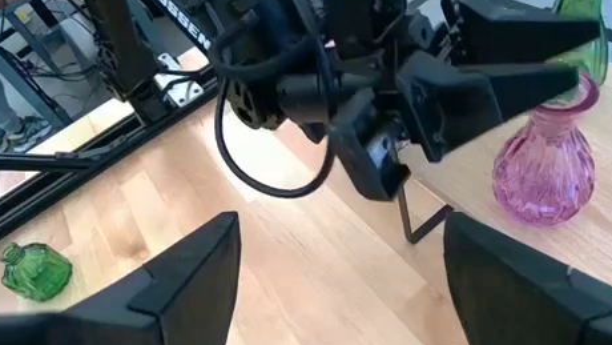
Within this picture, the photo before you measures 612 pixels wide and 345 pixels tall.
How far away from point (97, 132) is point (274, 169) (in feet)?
1.247

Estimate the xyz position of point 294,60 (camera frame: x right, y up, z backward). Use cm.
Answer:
(-0.8, 8.0, -30.6)

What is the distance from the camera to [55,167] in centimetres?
66.9

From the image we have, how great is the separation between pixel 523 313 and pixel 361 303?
402mm

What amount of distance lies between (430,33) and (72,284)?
550 millimetres

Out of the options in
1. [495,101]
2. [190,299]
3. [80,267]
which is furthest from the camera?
[80,267]

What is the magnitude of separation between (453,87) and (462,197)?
0.135 meters

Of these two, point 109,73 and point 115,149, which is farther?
point 115,149

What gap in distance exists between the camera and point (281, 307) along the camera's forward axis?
0.478 metres

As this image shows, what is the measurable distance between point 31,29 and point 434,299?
2678mm

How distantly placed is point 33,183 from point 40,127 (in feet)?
5.746

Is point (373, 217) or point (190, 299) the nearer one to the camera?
point (190, 299)

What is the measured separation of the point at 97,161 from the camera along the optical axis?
70.0 centimetres

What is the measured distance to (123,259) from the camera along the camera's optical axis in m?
0.582

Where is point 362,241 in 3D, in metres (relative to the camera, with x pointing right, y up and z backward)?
(0.065, -0.079, -0.502)

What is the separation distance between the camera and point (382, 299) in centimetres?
45.4

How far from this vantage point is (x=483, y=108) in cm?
22.7

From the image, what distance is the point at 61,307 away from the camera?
1.833ft

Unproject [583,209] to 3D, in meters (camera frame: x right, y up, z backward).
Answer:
(0.193, -0.026, -0.302)

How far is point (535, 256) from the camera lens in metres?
0.078

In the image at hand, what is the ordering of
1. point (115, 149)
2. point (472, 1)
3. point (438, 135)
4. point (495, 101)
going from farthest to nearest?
1. point (115, 149)
2. point (472, 1)
3. point (438, 135)
4. point (495, 101)

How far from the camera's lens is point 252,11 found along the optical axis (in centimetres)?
28.4

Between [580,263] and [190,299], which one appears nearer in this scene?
[190,299]
